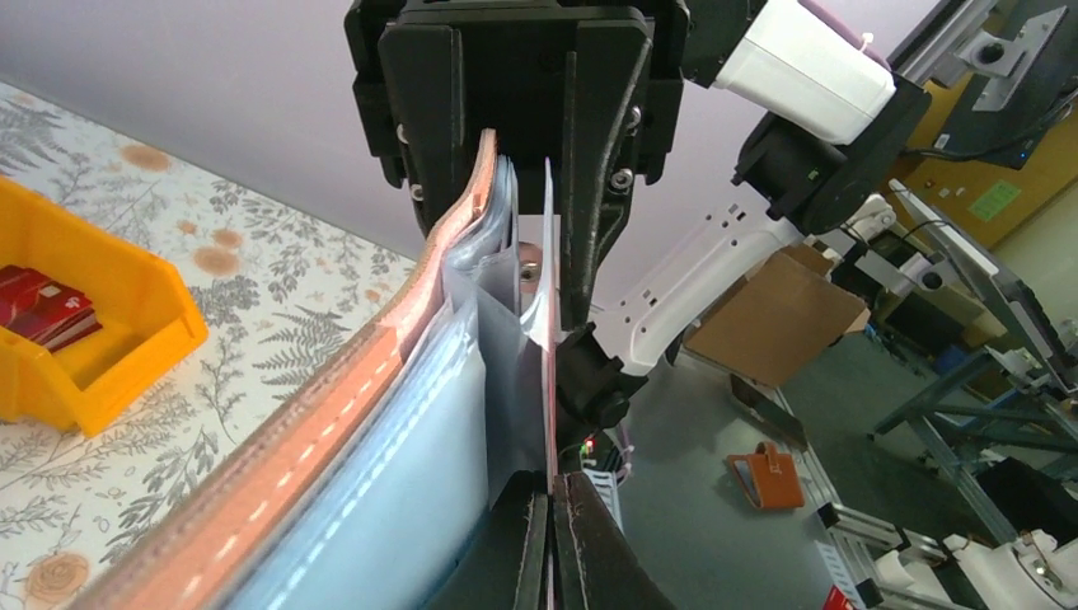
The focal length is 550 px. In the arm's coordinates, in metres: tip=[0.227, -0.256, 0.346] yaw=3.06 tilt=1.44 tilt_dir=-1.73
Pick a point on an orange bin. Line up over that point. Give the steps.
Orange bin: pixel (159, 333)
Where the gripper would land: below the image
Gap right in the image ~ -0.175 m
Gap up in the image ~ 0.269 m
Image right, in the arm's axes = (cos(yaw), sin(yaw)) = (cos(3.06), sin(3.06)) = (-0.997, 0.082)
Image up, in the arm's axes = (-sin(yaw), cos(yaw)) = (-0.082, -0.997)
Move = gap right * image right + gap up * image up = -0.175 * (-0.997, 0.082) + 0.269 * (-0.082, -0.997) = (0.152, -0.283) m
Target = tip + move = (0.227, -0.256) + (0.152, -0.283) = (0.379, -0.539) m
Distance to move = sqrt(0.152**2 + (-0.283)**2) = 0.321 m
Already lined up (within 0.02 m)? 0.321 >= 0.02, so no
